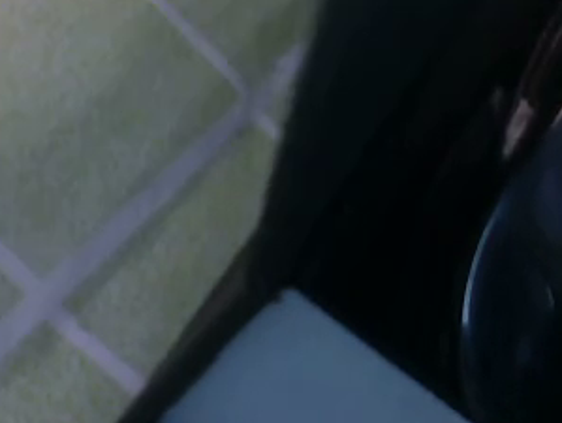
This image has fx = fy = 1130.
[INFO] pixel [85, 376] vs pixel [53, 68] farther: pixel [53, 68]
[INFO] range to pixel [267, 104] (centimeters): 16.6
[INFO] true distance pixel [72, 46] to pixel [202, 239] (centimeters): 3.1
[INFO] measured depth of pixel [72, 46] (centimeters): 15.3
[INFO] pixel [294, 62] camera distance (centimeters): 17.3
[INFO] Distance (pixel [85, 376], pixel [294, 62]) (centimeters): 6.5
